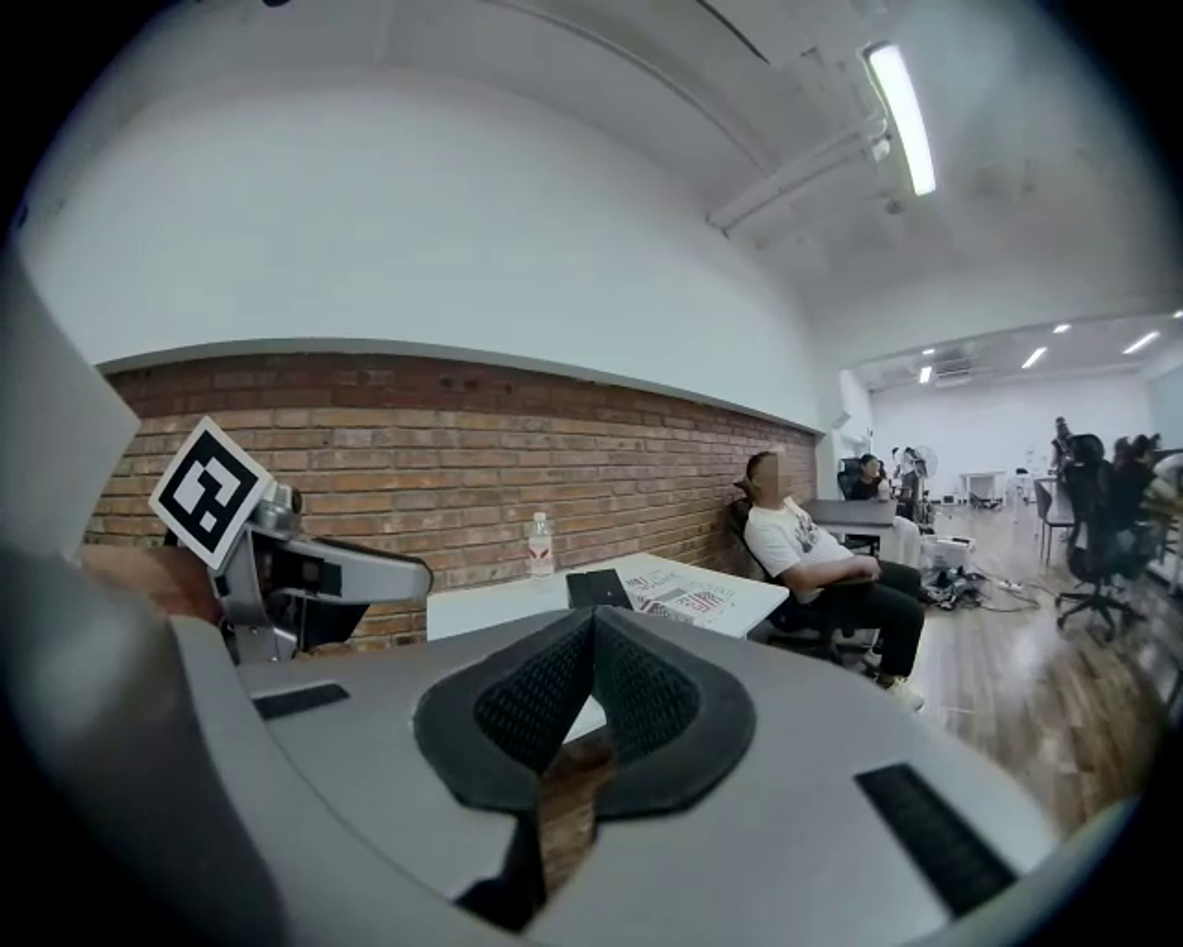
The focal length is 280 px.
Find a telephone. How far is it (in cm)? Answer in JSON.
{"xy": [597, 590], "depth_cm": 57.6}
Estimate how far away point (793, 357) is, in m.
1.990
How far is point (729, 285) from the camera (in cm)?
148.3
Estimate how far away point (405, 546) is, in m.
0.690
